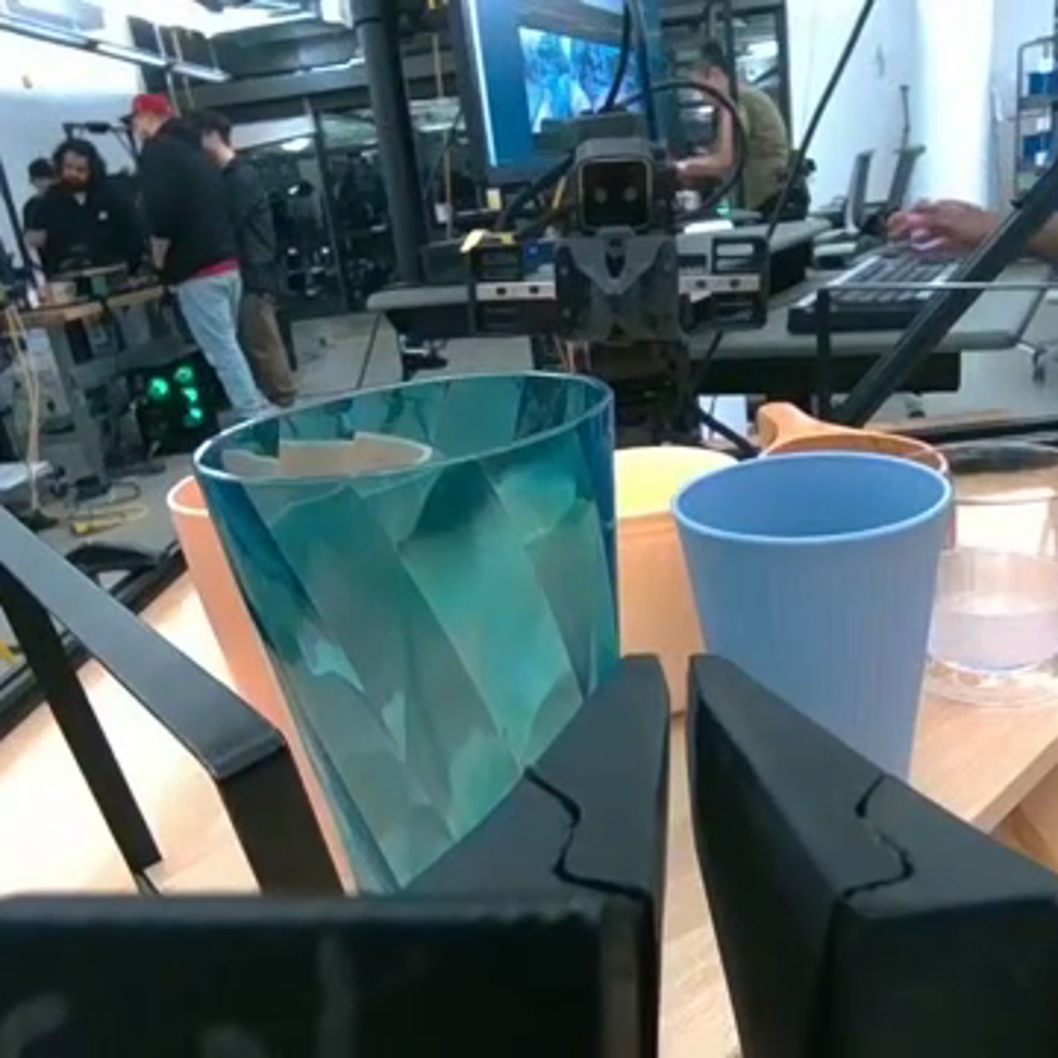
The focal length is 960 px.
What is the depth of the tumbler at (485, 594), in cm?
19.9
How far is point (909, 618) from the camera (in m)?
0.268
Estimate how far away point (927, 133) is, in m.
3.844
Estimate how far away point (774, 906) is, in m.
0.072
